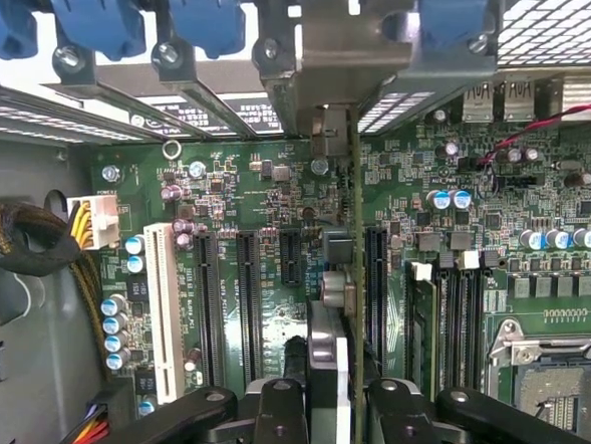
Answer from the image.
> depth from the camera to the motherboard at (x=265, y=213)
About 191 millimetres
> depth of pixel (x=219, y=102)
About 107 millimetres
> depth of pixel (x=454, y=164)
About 186 millimetres
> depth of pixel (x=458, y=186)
About 187 millimetres
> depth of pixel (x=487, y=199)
About 187 millimetres
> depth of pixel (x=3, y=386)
About 144 millimetres
